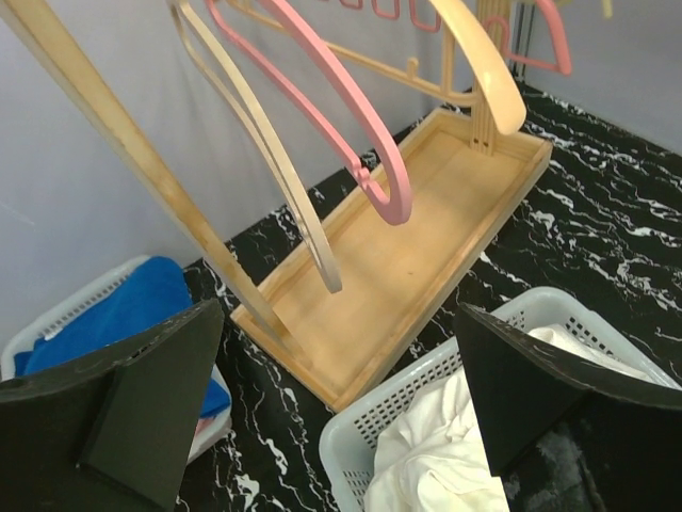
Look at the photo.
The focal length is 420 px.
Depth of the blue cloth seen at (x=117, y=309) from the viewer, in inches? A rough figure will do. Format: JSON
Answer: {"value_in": 24}
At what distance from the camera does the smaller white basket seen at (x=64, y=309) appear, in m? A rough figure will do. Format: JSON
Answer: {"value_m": 0.66}
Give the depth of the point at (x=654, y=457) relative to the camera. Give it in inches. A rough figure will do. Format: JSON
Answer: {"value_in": 2}
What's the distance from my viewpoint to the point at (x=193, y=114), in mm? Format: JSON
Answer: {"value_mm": 613}
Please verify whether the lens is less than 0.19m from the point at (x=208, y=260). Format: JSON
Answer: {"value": false}
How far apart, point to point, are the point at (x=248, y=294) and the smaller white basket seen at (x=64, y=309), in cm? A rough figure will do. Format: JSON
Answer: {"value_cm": 41}
